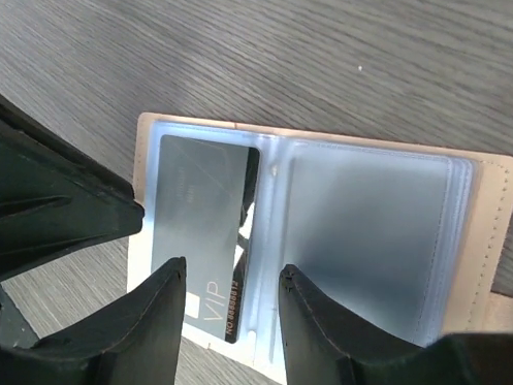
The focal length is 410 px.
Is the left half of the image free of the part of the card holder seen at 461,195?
Yes

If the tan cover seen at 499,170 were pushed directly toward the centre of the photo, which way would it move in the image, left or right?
Left

